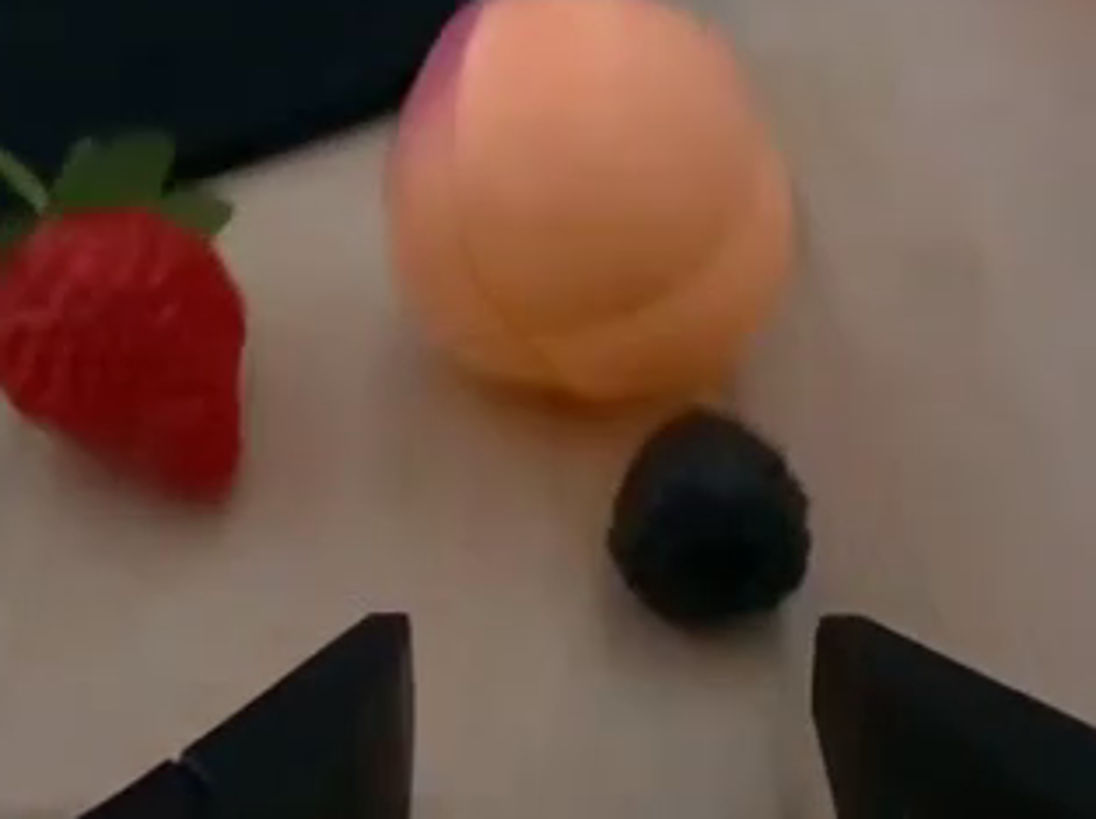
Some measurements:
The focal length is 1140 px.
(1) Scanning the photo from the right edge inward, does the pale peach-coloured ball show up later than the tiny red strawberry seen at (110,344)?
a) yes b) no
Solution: b
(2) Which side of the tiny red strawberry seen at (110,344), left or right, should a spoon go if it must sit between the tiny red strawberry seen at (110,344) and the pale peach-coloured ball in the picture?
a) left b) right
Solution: b
